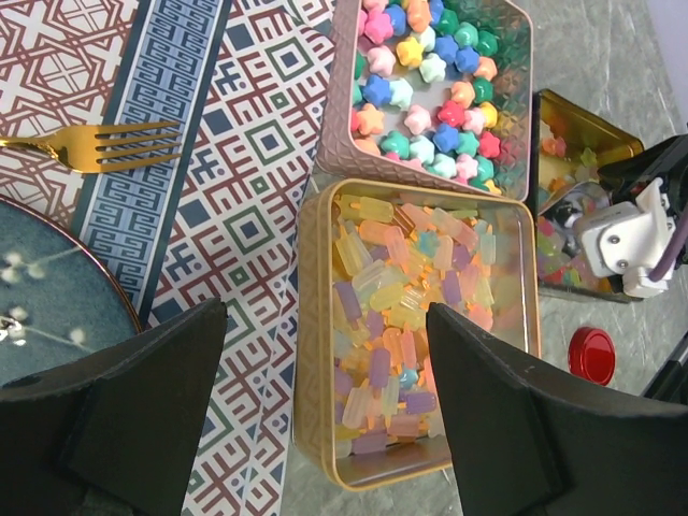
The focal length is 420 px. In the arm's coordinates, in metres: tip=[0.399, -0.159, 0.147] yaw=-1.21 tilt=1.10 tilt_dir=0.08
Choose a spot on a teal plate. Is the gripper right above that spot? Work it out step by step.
Teal plate: pixel (66, 311)
Spot straight below the gripper: (233, 314)
Gap right in the picture ≈ -0.088 m
Gap up in the picture ≈ 0.000 m
Picture right, in the arm's axes = (cos(yaw), sin(yaw)) = (cos(-1.21), sin(-1.21)) = (0.353, -0.936)
Picture up, in the arm's axes = (-sin(yaw), cos(yaw)) = (0.936, 0.353)
Move = gap right × picture right + gap up × picture up = -0.088 × (0.353, -0.936) + 0.000 × (0.936, 0.353) = (-0.031, 0.082) m
New position = tip + move = (0.399, -0.159) + (-0.031, 0.082) = (0.368, -0.077) m
Length of the move = √((-0.031)² + 0.082²) = 0.088 m
Lined up (within 0.02 m)? 0.088 ≥ 0.02, so no
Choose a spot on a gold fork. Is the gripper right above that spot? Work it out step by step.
Gold fork: pixel (82, 147)
Spot straight below the gripper: (233, 314)
Gap right in the picture ≈ -0.089 m
Gap up in the picture ≈ 0.089 m
Picture right, in the arm's axes = (cos(yaw), sin(yaw)) = (cos(-1.21), sin(-1.21)) = (0.353, -0.936)
Picture up, in the arm's axes = (-sin(yaw), cos(yaw)) = (0.936, 0.353)
Move = gap right × picture right + gap up × picture up = -0.089 × (0.353, -0.936) + 0.089 × (0.936, 0.353) = (0.052, 0.115) m
New position = tip + move = (0.399, -0.159) + (0.052, 0.115) = (0.451, -0.044) m
Length of the move = √(0.052² + 0.115²) = 0.126 m
Lined up (within 0.02 m)? 0.126 ≥ 0.02, so no
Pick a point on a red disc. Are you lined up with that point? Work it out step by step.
Red disc: pixel (591, 348)
Spot straight below the gripper: (233, 314)
Gap right in the picture ≈ 0.369 m
Gap up in the picture ≈ -0.029 m
Picture right, in the arm's axes = (cos(yaw), sin(yaw)) = (cos(-1.21), sin(-1.21)) = (0.353, -0.936)
Picture up, in the arm's axes = (-sin(yaw), cos(yaw)) = (0.936, 0.353)
Move = gap right × picture right + gap up × picture up = 0.369 × (0.353, -0.936) + (-0.029) × (0.936, 0.353) = (0.103, -0.356) m
New position = tip + move = (0.399, -0.159) + (0.103, -0.356) = (0.502, -0.515) m
Length of the move = √(0.103² + (-0.356)²) = 0.371 m
Lined up (within 0.02 m)? 0.371 ≥ 0.02, so no
